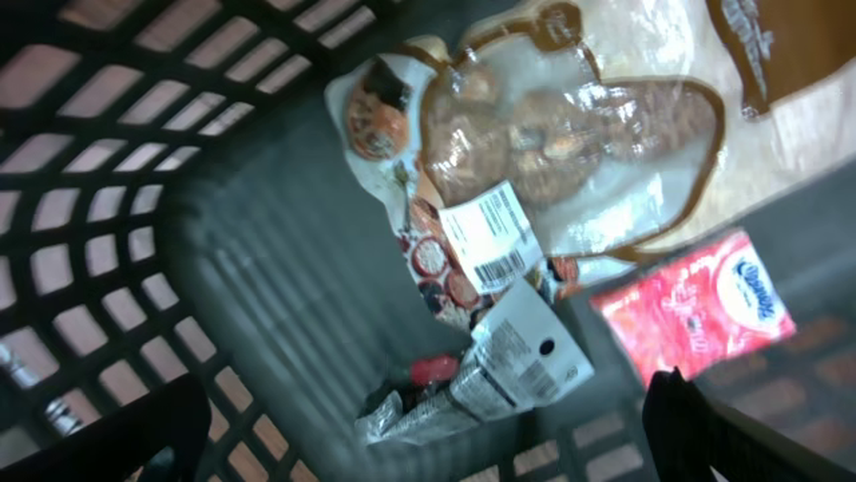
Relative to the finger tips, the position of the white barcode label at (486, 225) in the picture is higher.
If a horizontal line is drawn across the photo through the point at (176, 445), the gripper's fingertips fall above it.
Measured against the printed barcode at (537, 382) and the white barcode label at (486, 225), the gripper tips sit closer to the white barcode label.
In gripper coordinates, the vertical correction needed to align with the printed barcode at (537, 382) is 9.8 cm down.
